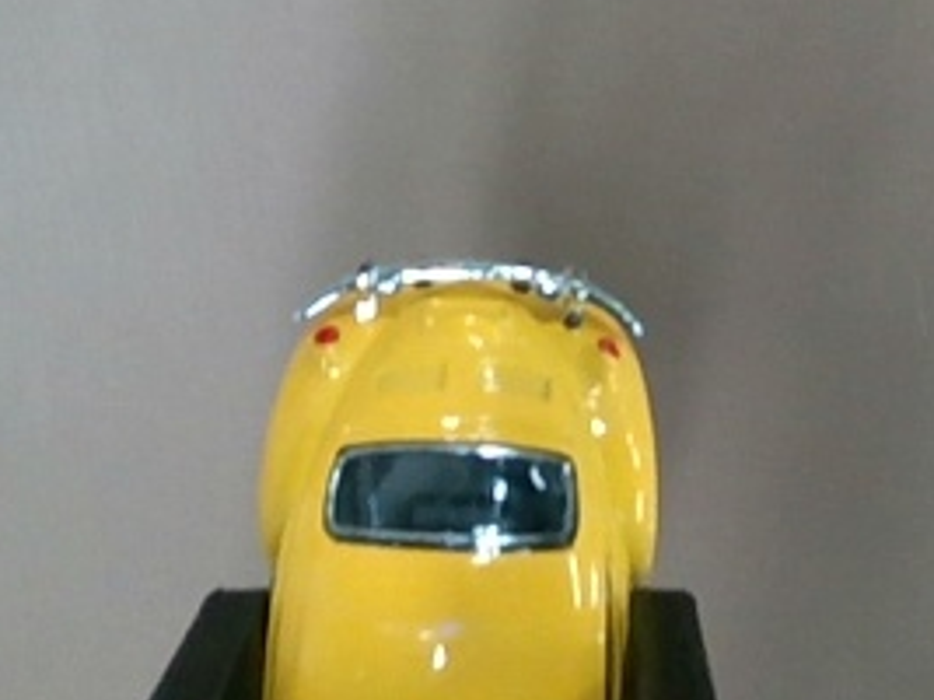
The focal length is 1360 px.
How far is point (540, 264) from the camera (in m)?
0.35
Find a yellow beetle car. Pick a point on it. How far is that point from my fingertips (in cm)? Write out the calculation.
Where the fingertips would meet: pixel (447, 668), depth: about 16.4 cm
Yellow beetle car: pixel (456, 498), depth: about 14.0 cm
Forward = object depth - fingertip depth = 14.0 - 16.4 = -2.4 cm
Right of the fingertips: about 0.3 cm
Down from the fingertips: about -2.7 cm
Distance = sqrt(forward^2 + right^2 + down^2) = sqrt((-2.4)^2 + 0.3^2 + (-2.7)^2) = 3.6 cm
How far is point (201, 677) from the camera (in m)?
0.14
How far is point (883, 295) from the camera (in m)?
0.36
